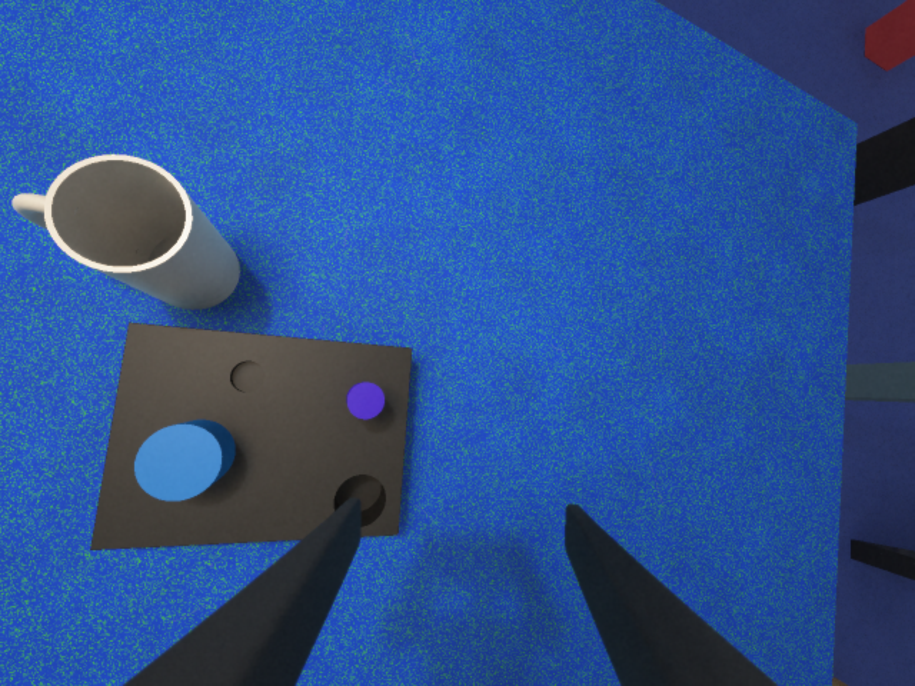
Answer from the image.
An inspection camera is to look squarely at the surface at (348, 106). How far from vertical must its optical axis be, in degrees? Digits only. 0
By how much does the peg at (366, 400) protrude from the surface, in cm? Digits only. 3.9
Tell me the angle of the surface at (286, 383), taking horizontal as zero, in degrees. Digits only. 0
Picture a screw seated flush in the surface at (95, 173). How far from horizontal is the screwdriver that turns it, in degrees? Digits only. 0
